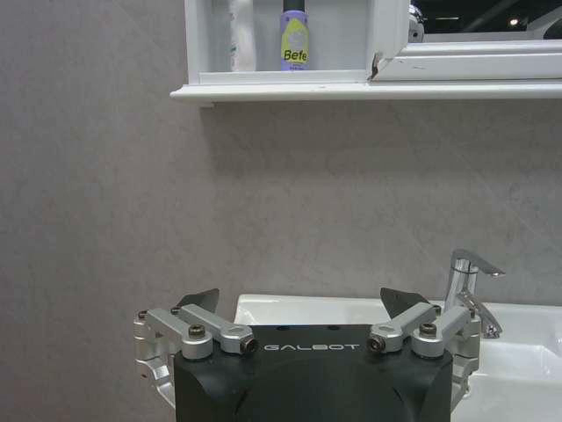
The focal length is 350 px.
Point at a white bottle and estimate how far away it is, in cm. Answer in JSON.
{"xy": [242, 39], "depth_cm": 52.8}
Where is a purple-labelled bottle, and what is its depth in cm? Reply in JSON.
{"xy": [295, 56], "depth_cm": 52.4}
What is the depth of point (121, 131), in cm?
66.0
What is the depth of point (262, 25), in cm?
59.7
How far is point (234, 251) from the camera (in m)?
0.686
